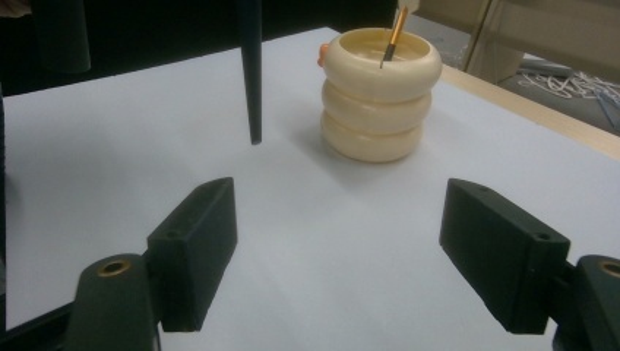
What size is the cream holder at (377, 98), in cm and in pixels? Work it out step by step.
True size ≈ 12.7 cm
Edge pixels: (381, 28), (381, 161)
Size in pixels = 161 - 28 = 133 px
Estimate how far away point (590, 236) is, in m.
0.246
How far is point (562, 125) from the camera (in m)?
0.397
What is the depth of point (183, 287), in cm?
6.9
